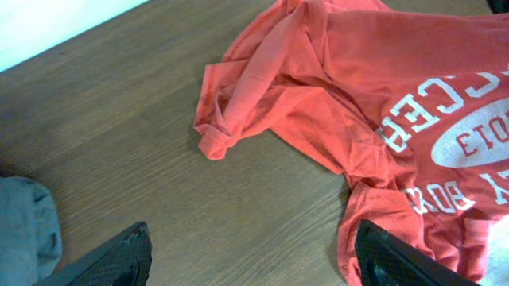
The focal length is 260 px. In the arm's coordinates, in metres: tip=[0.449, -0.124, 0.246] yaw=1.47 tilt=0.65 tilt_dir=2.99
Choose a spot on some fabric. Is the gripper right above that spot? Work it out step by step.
Fabric: pixel (30, 238)
Where the gripper would land: (247, 204)
Offset right in the picture ~ -0.240 m
Offset up in the picture ~ -0.036 m
Picture right, in the arm's axes = (cos(yaw), sin(yaw)) = (cos(1.47), sin(1.47)) = (0.101, 0.995)
Picture up, in the arm's axes = (-sin(yaw), cos(yaw)) = (-0.995, 0.101)
Move = offset right * picture right + offset up * picture up = -0.240 * (0.101, 0.995) + (-0.036) * (-0.995, 0.101) = (0.012, -0.242) m
Goal = tip + move = (0.449, -0.124) + (0.012, -0.242) = (0.461, -0.366) m
Distance to move = sqrt(0.012**2 + (-0.242)**2) = 0.242 m
Lined up (within 0.02 m)? 0.242 >= 0.02, so no
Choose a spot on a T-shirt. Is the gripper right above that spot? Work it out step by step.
T-shirt: pixel (374, 83)
Where the gripper would land: (247, 204)
Offset right in the picture ~ 0.157 m
Offset up in the picture ~ 0.152 m
Picture right, in the arm's axes = (cos(yaw), sin(yaw)) = (cos(1.47), sin(1.47)) = (0.101, 0.995)
Picture up, in the arm's axes = (-sin(yaw), cos(yaw)) = (-0.995, 0.101)
Move = offset right * picture right + offset up * picture up = 0.157 * (0.101, 0.995) + 0.152 * (-0.995, 0.101) = (-0.135, 0.172) m
Goal = tip + move = (0.449, -0.124) + (-0.135, 0.172) = (0.314, 0.048) m
Distance to move = sqrt((-0.135)**2 + 0.172**2) = 0.219 m
Lined up (within 0.02 m)? 0.219 >= 0.02, so no
